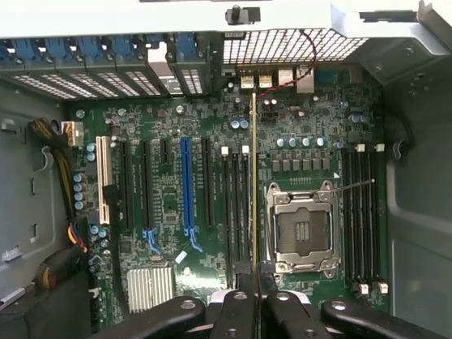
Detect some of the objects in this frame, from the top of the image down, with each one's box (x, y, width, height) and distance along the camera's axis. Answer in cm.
1. green motherboard: [69, 70, 319, 260], 32.8 cm
2. black cable bundle: [28, 118, 47, 103], 25.3 cm
3. white PCI slot: [96, 136, 17, 89], 30.9 cm
4. blue expansion slot: [181, 137, 22, 115], 31.8 cm
5. black memory slot: [202, 138, 13, 90], 31.9 cm
6. black memory slot: [160, 139, 10, 26], 31.7 cm
7. black memory slot: [142, 140, 13, 90], 31.9 cm
8. black memory slot: [120, 141, 14, 89], 31.6 cm
9. black memory slot: [342, 150, 14, 131], 33.4 cm
10. black memory slot: [359, 152, 14, 130], 33.2 cm
11. black memory slot: [369, 152, 15, 128], 33.3 cm
12. black memory slot: [349, 152, 15, 130], 33.2 cm
13. black memory slot: [232, 154, 10, 107], 32.6 cm
14. black memory slot: [241, 155, 8, 103], 32.8 cm
15. black memory slot: [223, 157, 10, 131], 32.6 cm
16. black cable bundle: [103, 185, 27, 133], 30.5 cm
17. silver heatsink: [127, 267, 48, 46], 31.8 cm

